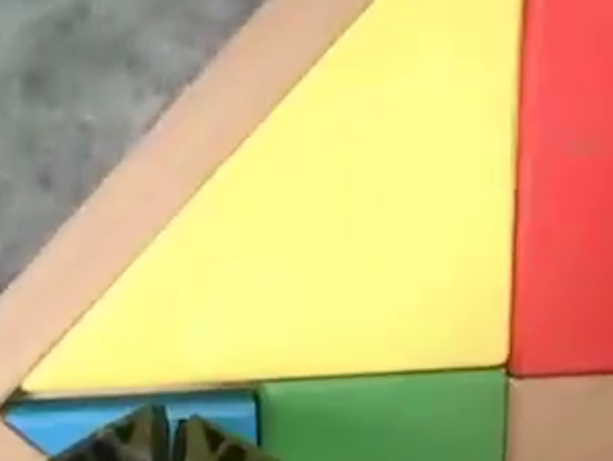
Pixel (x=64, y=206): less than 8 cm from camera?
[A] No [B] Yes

A

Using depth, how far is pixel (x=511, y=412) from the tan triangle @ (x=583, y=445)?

1.2 cm

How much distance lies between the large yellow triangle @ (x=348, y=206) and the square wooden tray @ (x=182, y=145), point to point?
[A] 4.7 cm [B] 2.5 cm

B

